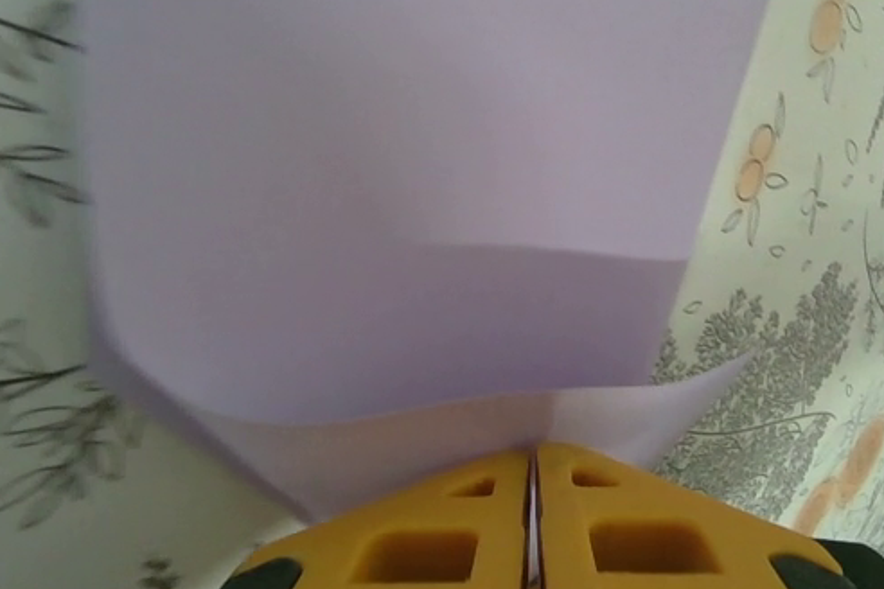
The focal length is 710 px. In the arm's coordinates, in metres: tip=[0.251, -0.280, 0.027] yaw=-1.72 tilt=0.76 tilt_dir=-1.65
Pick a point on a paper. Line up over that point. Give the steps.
Paper: pixel (421, 92)
Where the gripper would land: (463, 428)
Gap right in the image ≈ -0.001 m
Gap up in the image ≈ 0.049 m
Image right, in the arm's axes = (cos(yaw), sin(yaw)) = (cos(-1.72), sin(-1.72)) = (-0.149, -0.989)
Image up, in the arm's axes = (-sin(yaw), cos(yaw)) = (0.989, -0.149)
Move = gap right × image right + gap up × image up = -0.001 × (-0.149, -0.989) + 0.049 × (0.989, -0.149) = (0.049, -0.006) m
New position = tip + move = (0.251, -0.280) + (0.049, -0.006) = (0.300, -0.286) m
Length of the move = √(0.049² + (-0.006)²) = 0.049 m
Lined up already (within 0.02 m)? 0.049 ≥ 0.02, so no
